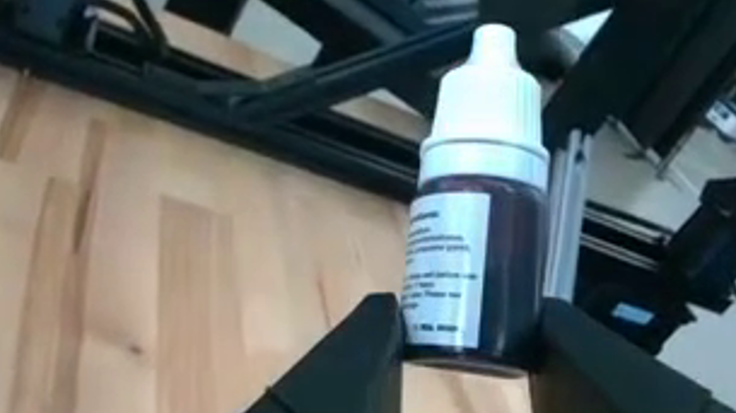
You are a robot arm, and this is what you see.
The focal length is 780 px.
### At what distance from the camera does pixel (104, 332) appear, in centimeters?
34.1 cm

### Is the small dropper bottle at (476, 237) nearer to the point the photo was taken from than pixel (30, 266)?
yes

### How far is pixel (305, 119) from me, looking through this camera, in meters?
0.574 m

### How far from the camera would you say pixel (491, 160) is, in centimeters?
10.0 cm

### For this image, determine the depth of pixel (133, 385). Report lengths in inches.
12.8 in

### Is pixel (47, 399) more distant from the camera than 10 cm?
yes

